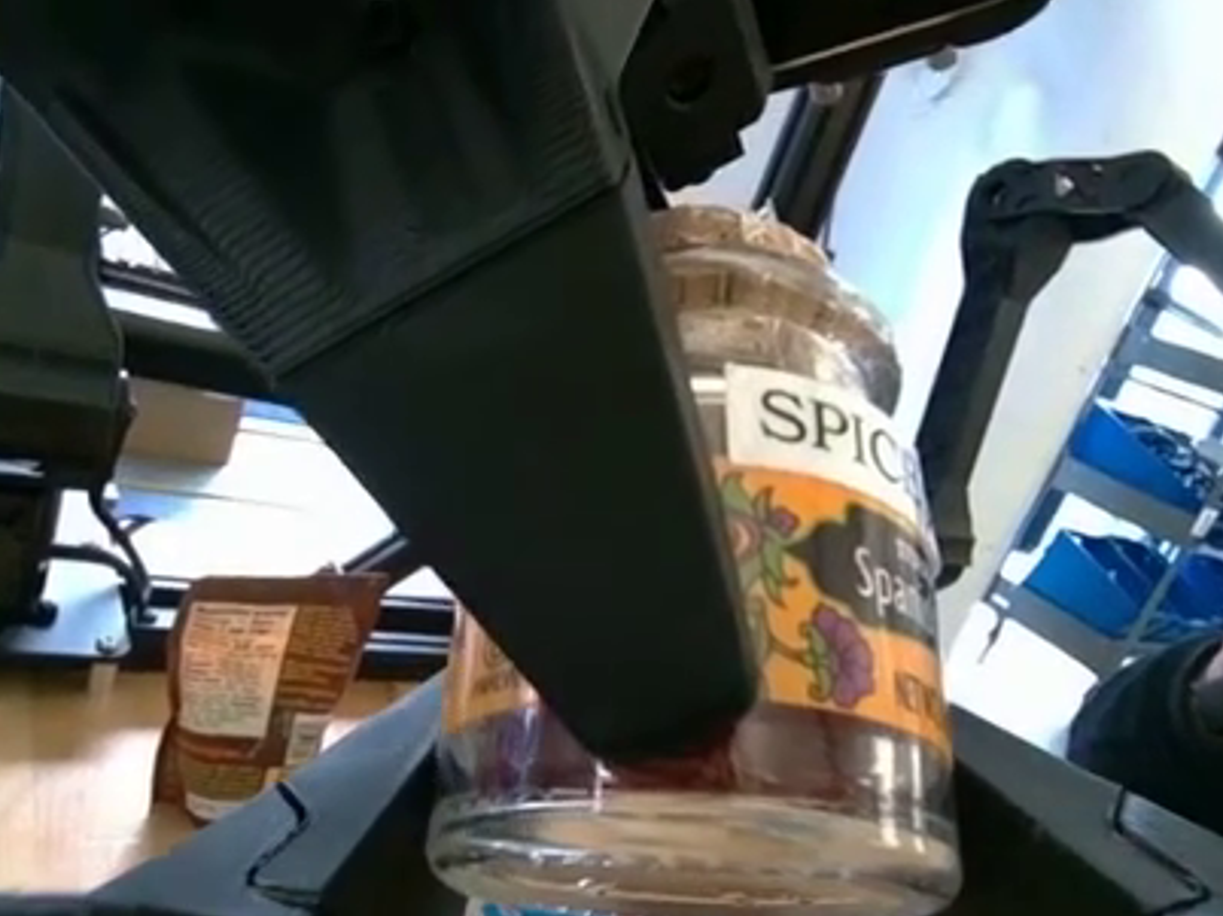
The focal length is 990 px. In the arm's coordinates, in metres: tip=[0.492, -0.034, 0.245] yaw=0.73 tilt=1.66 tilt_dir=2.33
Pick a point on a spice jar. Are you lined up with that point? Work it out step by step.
Spice jar: pixel (783, 829)
Going straight down, the gripper lands at: (662, 707)
Offset right in the picture ≈ 0.003 m
Offset up in the picture ≈ -0.037 m
Picture right, in the arm's axes = (cos(yaw), sin(yaw)) = (cos(0.73), sin(0.73)) = (0.745, 0.667)
Picture up, in the arm's axes = (-sin(yaw), cos(yaw)) = (-0.667, 0.745)
Move = offset right × picture right + offset up × picture up = 0.003 × (0.745, 0.667) + (-0.037) × (-0.667, 0.745) = (0.027, -0.026) m
Target = tip + move = (0.492, -0.034) + (0.027, -0.026) = (0.519, -0.060) m
Distance to move = √(0.027² + (-0.026)²) = 0.037 m
Lined up (within 0.02 m)? 0.037 ≥ 0.02, so no
